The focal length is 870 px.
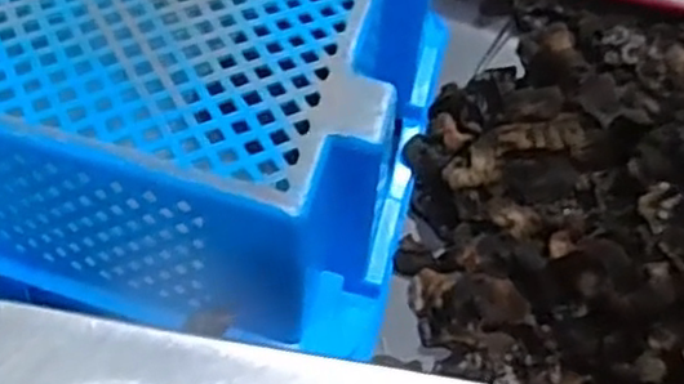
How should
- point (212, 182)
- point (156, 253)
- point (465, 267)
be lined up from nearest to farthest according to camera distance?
1. point (212, 182)
2. point (156, 253)
3. point (465, 267)

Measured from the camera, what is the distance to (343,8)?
593 millimetres

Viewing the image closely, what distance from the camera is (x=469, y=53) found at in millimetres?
836

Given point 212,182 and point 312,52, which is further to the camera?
point 312,52

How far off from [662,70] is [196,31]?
43.5 centimetres

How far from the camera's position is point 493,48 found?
2.731ft

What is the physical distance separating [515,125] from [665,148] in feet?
0.355

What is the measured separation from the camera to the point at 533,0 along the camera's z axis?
86.2 centimetres

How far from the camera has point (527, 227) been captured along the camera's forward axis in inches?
26.89

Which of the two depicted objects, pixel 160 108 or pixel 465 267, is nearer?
pixel 160 108

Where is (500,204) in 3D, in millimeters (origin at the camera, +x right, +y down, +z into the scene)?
(116, 8, 691)

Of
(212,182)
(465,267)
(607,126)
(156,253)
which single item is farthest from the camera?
(607,126)

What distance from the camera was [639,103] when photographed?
2.486 feet

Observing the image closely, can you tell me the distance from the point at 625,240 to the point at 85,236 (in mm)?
372

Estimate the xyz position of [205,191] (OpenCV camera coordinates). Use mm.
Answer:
(-78, 0, 489)

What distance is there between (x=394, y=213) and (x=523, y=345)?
125 millimetres

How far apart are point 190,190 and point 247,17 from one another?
14.3cm

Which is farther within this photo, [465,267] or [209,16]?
[465,267]

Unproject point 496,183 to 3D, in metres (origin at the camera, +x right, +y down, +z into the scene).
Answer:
(0.113, -0.007, 0.689)

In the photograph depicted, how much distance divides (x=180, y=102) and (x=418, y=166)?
0.824 feet

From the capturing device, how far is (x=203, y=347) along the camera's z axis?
0.489 meters

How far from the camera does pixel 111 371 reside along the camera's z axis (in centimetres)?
46.6

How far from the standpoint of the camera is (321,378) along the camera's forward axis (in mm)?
494
